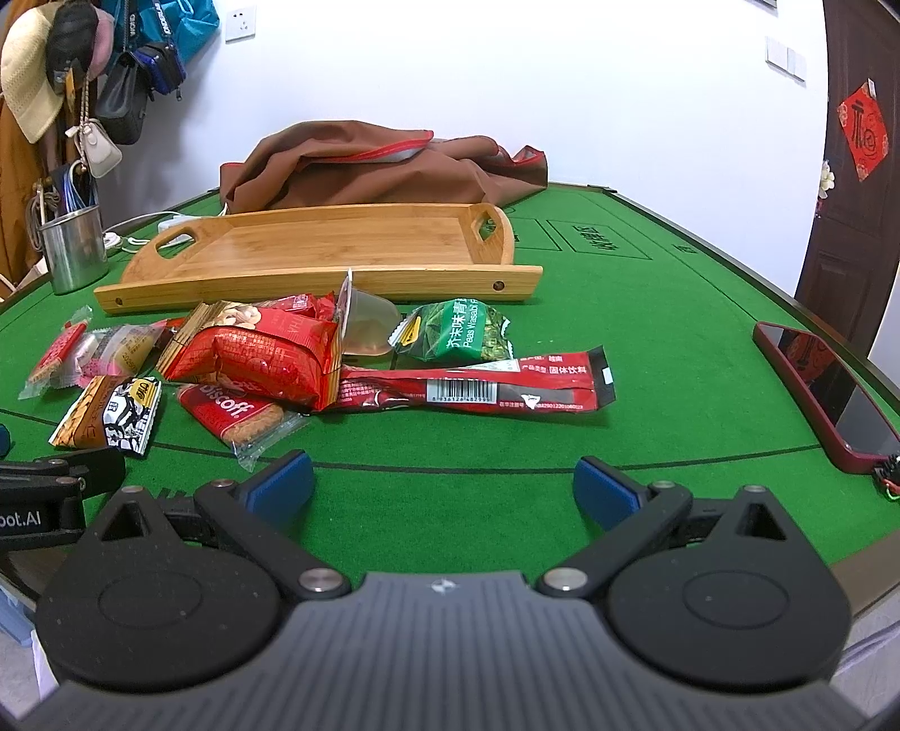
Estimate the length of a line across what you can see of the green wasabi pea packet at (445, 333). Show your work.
Actual span ≈ 6.6 cm
Opposite edges: (391, 340), (506, 327)
Span in pixels = √((506 − 391)² + (340 − 327)²) = 116 px
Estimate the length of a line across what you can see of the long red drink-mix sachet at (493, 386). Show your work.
Actual span ≈ 13.1 cm
Opposite edges: (336, 398), (612, 378)
Span in pixels = √((612 − 336)² + (398 − 378)²) = 277 px
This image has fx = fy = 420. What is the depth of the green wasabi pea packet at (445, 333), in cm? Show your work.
Distance = focal length × actual span ÷ span in pixels = 420 × 6.6 ÷ 116 = 23.9 cm
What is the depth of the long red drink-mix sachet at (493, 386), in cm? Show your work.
Distance = focal length × actual span ÷ span in pixels = 420 × 13.1 ÷ 277 = 19.9 cm
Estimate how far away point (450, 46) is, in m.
0.771
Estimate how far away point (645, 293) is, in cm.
34.3
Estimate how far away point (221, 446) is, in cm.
16.9
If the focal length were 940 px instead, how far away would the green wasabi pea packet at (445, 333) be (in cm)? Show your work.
Distance = focal length × actual span ÷ span in pixels = 940 × 6.6 ÷ 116 = 53.5 cm
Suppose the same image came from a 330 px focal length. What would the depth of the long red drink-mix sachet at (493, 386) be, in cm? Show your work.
Distance = focal length × actual span ÷ span in pixels = 330 × 13.1 ÷ 277 = 15.6 cm
